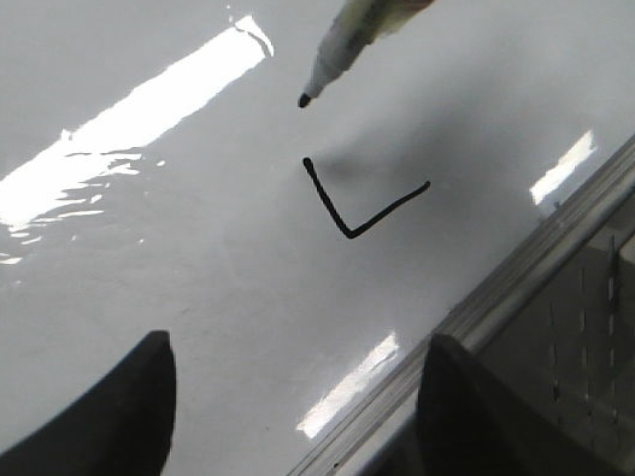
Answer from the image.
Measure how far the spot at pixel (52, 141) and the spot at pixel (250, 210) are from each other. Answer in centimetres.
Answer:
8.5
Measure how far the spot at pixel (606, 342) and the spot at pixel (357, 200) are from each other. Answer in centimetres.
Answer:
34.2
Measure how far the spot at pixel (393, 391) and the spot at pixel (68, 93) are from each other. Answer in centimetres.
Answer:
18.3
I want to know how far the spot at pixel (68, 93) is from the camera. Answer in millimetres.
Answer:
246
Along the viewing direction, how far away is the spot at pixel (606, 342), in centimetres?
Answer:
50.9
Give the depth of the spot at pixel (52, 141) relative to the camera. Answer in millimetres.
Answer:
239
